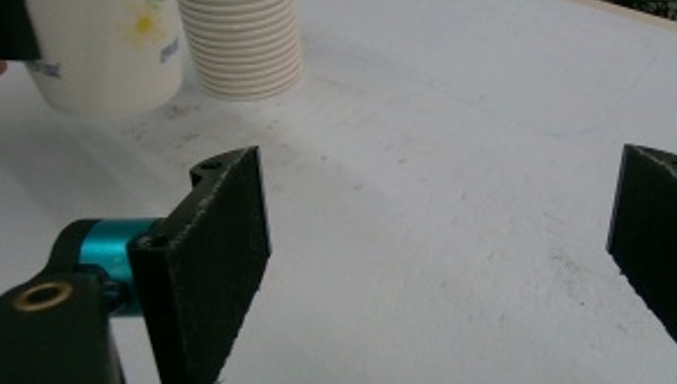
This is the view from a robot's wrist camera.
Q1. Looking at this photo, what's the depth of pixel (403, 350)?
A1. 19.7 centimeters

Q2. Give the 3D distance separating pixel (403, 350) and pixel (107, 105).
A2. 14.7 centimeters

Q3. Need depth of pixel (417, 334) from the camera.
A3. 20.2 centimeters

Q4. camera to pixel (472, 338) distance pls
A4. 19.8 centimeters

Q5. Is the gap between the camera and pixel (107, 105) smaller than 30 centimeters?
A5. Yep

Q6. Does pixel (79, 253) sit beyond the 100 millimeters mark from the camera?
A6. Nope

